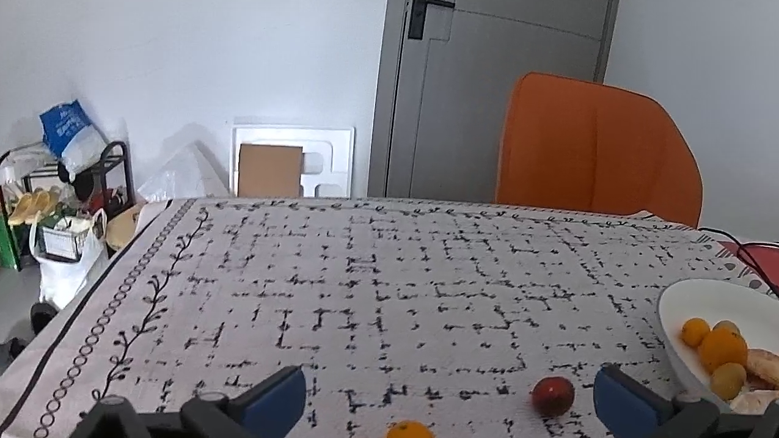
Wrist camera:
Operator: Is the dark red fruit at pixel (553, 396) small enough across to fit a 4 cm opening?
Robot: Yes.
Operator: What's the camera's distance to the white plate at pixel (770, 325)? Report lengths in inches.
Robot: Approximately 13 in.
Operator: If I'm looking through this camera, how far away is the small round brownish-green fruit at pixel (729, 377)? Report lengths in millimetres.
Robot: Approximately 264 mm.
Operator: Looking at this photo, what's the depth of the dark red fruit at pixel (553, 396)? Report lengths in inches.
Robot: Approximately 10 in.
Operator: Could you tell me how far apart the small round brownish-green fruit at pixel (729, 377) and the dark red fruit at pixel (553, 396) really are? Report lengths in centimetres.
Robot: Approximately 14 cm.
